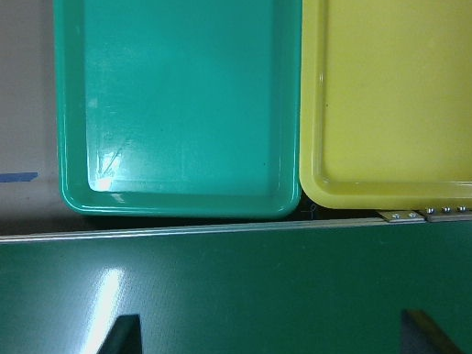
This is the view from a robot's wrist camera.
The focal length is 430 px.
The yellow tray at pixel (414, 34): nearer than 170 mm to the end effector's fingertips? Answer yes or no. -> No.
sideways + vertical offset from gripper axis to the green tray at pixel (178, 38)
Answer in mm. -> Left by 74 mm, then up by 160 mm.
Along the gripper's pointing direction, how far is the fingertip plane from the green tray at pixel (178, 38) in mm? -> 305 mm.
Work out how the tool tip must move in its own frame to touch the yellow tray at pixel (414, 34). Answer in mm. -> Right by 168 mm, then up by 162 mm, then forward by 292 mm.
